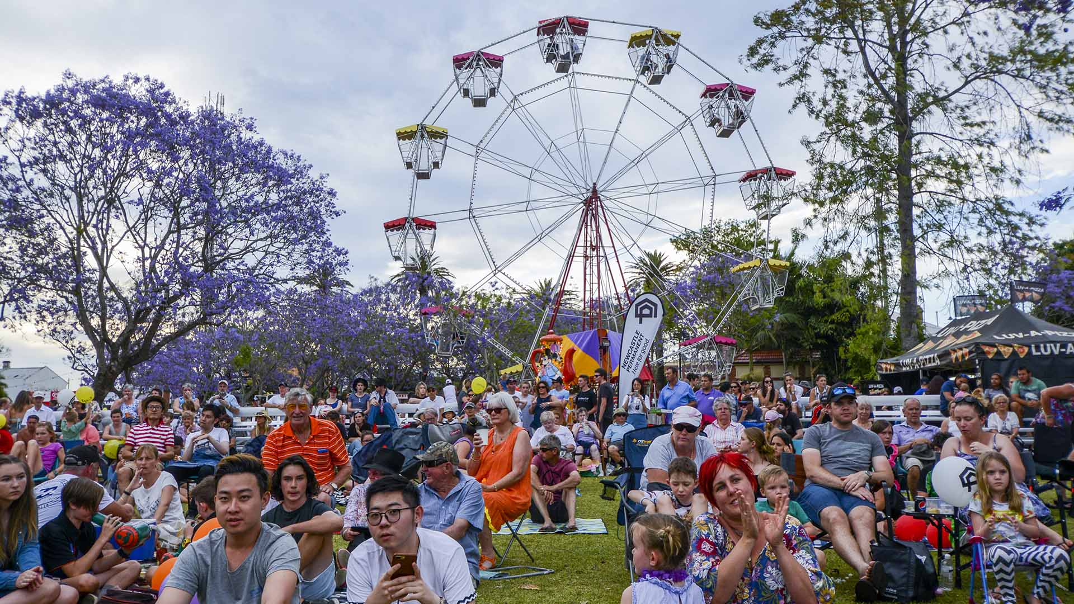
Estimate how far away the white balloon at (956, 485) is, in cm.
503.5
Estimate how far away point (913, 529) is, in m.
5.930
